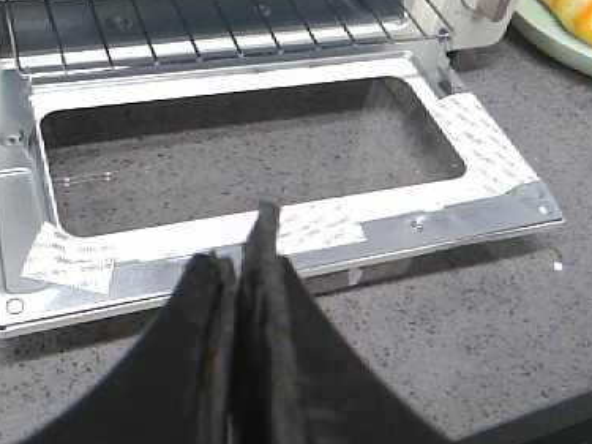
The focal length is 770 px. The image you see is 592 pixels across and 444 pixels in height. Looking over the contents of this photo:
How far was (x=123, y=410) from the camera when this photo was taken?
75 millimetres

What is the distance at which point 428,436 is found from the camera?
7.5 cm

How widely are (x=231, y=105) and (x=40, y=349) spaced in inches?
7.97

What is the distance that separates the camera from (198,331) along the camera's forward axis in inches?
3.76

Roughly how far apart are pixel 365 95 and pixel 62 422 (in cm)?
45.7

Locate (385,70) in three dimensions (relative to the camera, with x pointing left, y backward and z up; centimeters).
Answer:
(-5.6, -47.3, 9.3)

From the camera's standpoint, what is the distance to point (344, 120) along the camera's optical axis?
49.2cm

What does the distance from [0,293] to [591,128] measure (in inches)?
15.59

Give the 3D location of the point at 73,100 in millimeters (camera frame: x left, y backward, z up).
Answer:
(119, -404, 65)

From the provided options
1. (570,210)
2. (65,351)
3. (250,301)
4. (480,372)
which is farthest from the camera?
(570,210)

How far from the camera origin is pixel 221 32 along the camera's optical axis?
0.467 meters

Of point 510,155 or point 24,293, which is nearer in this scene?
point 24,293

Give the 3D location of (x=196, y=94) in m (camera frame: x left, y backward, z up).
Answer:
(0.056, -0.427, 0.071)

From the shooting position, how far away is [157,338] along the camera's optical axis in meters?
0.093

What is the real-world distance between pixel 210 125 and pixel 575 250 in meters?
0.221

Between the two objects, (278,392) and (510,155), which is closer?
(278,392)

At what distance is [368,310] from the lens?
1.294 ft

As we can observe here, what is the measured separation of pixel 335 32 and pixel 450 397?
234mm

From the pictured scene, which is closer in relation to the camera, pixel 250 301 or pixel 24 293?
pixel 250 301

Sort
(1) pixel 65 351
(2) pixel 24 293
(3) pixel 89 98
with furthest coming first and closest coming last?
(3) pixel 89 98, (1) pixel 65 351, (2) pixel 24 293

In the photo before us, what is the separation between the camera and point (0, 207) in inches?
13.68

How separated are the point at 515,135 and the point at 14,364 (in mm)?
339

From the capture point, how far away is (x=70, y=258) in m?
0.336
